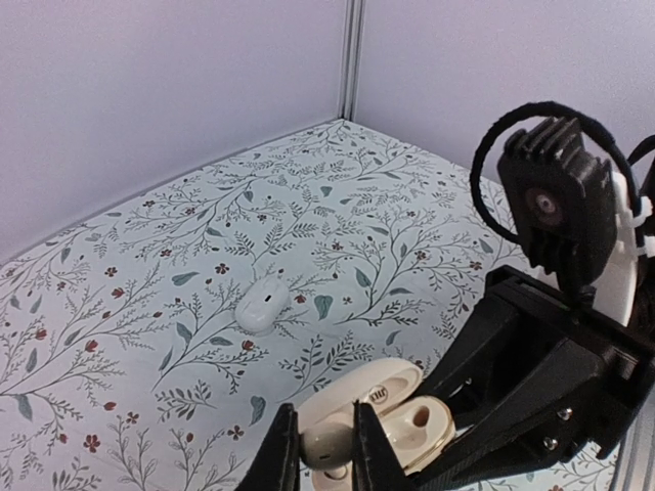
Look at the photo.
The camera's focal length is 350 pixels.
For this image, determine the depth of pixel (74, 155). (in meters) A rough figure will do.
About 0.41 m from the camera.
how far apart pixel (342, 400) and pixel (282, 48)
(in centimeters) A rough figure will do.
They're about 67 cm apart.
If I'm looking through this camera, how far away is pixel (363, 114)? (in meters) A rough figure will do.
0.82 m from the camera.
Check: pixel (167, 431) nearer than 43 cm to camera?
Yes.
